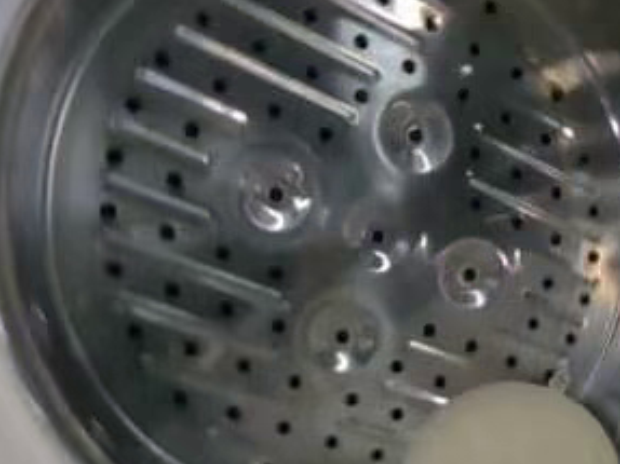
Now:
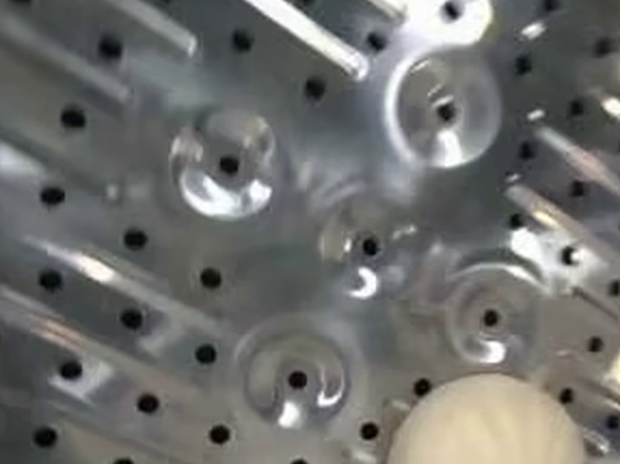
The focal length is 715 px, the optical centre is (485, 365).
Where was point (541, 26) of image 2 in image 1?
[471, 67]
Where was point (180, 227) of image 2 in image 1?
[250, 241]
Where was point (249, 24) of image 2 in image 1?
[278, 99]
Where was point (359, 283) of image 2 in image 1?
[376, 262]
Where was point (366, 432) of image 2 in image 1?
[395, 367]
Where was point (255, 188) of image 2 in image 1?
[296, 208]
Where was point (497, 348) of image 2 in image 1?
[478, 295]
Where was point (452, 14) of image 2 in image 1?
[409, 69]
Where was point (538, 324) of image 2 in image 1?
[504, 274]
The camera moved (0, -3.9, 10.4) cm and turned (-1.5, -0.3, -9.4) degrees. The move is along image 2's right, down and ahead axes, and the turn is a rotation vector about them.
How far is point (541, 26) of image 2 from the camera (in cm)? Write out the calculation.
Same point in image 1: (471, 67)
Lens distortion: small
Corrected for the turn = (471, 67) rotated by (1.5, 0.3, 9.4) degrees = (526, 47)
Parallax in y = 47 − 26 = 21 px
Pixels from centre = 47 − 365 = -318 px
Depth = (focal length × move down − pixels from centre × move ahead) / parallax = (715 × (-3.9) − (-318) × 10.4) / 21 = (-2788.5 − (-3307.2)) / 21 = 518.7 / 21 = 24.7 cm
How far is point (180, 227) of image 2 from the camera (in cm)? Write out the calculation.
Same point in image 1: (250, 241)
Lens distortion: small
Corrected for the turn = (250, 241) rotated by (1.5, 0.3, 9.4) degrees = (278, 185)
Parallax in x = 278 − 180 = 98 px
Pixels from centre = 278 − 485 = -207 px
Depth = (focal length × move right − pixels from centre × move ahead) / parallax = (715 × 0 − (-207) × 10.4) / 98 = (0 − (-2152.8)) / 98 = 2152.8 / 98 = 22.0 cm
